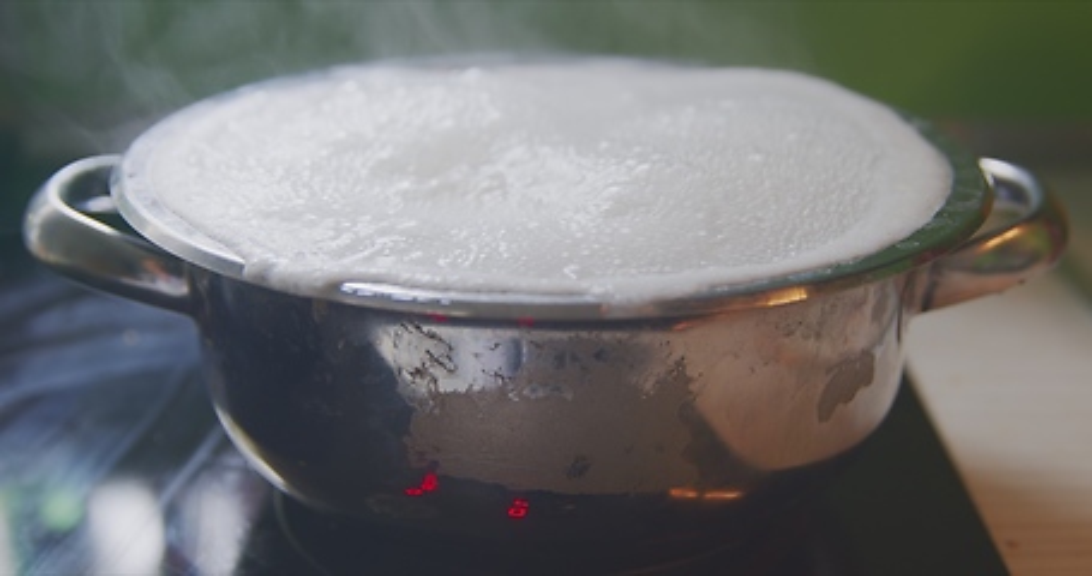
Please tell me the depth of the stainless steel pot at (558, 373) as seen from the camera. Answer in m. Format: JSON Answer: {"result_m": 0.476}
Please tell me the depth of the overflowing foam at (536, 176) as seen from the camera. Answer in m. Format: JSON Answer: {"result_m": 0.568}
Please tell me the depth of the pot handle at (99, 238) as seen from the camera. Answer in m. Format: JSON Answer: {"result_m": 0.549}
Please tell me the depth of the point at (1090, 380) as seen from the camera. Answer in m. Format: JSON Answer: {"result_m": 0.688}
Please tell me the depth of the point at (690, 310) as seen from the camera. Answer in m. Format: JSON Answer: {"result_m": 0.463}
